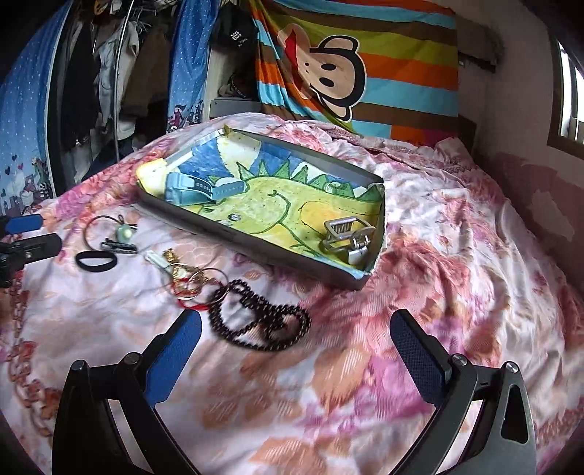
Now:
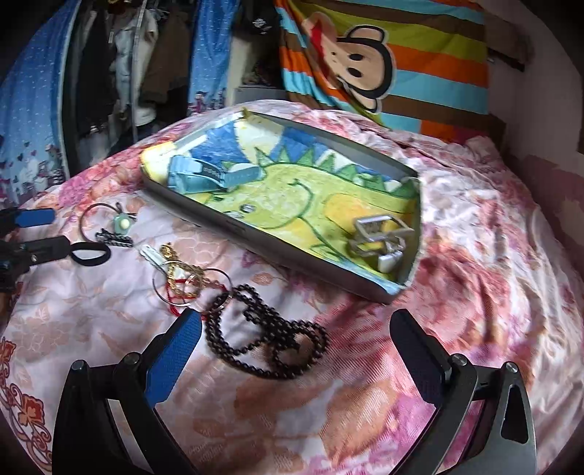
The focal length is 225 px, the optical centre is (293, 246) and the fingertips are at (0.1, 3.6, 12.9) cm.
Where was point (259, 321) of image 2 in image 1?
[253, 307]
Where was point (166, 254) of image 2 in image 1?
[169, 258]
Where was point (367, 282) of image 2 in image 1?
[338, 271]
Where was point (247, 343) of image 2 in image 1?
[245, 326]
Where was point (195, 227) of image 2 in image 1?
[190, 234]
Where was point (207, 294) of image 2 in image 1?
[207, 289]
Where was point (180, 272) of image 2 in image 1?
[183, 272]
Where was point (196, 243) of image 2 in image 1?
[194, 248]
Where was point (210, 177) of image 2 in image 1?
[201, 191]
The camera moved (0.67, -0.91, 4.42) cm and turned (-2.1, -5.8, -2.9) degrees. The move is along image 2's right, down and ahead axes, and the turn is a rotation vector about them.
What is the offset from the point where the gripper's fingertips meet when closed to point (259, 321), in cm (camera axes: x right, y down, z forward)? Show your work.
Match in image 1: (253, 307)
Lens distortion: small
With the camera's turn undone = (253, 307) rotated by (2.1, 5.8, 2.9) degrees = (274, 296)
Disparity in y = 296 - 321 = -25 px
Pixels from centre = 296 - 246 = 50 px
Depth = (focal length · move down - pixels from centre · move ahead) / disparity = (225 · (-0.91) - 50 · 4.42) / (-25) = (-204.75 - 221) / (-25) = -425.75 / (-25) = 17.0 cm
Right of the camera ≈ -2.7 cm
Down from the camera ≈ 6.0 cm
Offset = (right, down, depth) - fingertips = (-2.7, 6.0, 17.0) - (0.1, 3.6, 12.9) = (-2.8, 2.4, 4.1) cm
Between the fingers? no
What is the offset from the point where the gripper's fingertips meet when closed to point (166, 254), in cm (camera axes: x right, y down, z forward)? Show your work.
Match in image 1: (169, 258)
Lens distortion: noticeable, but triangulation still works here
With the camera's turn undone = (169, 258) rotated by (2.1, 5.8, 2.9) degrees = (197, 244)
Disparity in x = 197 - 166 = 31 px
Pixels from centre = 197 - 293 = -96 px
Depth = (focal length · move right - pixels from centre · move ahead) / disparity = (225 · 0.67 - (-96) · 4.42) / 31 = (150.75 - (-424.32)) / 31 = 575.07 / 31 = 18.6 cm
Right of the camera ≈ -11.8 cm
Down from the camera ≈ 0.8 cm
Offset = (right, down, depth) - fingertips = (-11.8, 0.8, 18.6) - (0.1, 3.6, 12.9) = (-11.9, -2.8, 5.7) cm
Between the fingers? no
